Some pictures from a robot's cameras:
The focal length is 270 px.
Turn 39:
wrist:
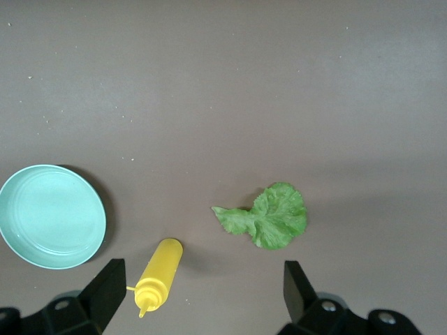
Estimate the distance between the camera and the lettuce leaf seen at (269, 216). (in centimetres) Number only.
49.1

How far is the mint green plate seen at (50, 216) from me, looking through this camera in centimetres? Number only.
50.4

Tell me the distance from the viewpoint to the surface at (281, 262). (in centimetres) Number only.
51.8

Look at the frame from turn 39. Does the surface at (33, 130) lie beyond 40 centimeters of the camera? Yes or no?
Yes

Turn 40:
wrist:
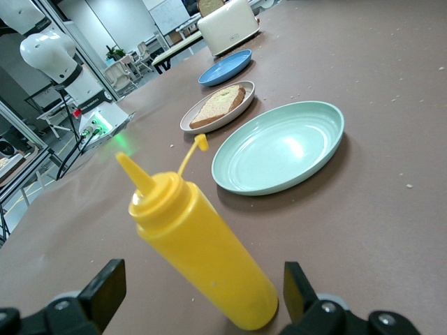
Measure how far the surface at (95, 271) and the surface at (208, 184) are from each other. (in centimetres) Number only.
21.5

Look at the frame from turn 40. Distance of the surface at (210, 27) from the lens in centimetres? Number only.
111.0

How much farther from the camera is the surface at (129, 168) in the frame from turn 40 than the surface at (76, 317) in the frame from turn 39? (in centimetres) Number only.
5.8

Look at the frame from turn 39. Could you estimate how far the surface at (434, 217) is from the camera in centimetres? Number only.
49.6

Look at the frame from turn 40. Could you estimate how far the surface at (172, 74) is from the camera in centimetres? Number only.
144.2

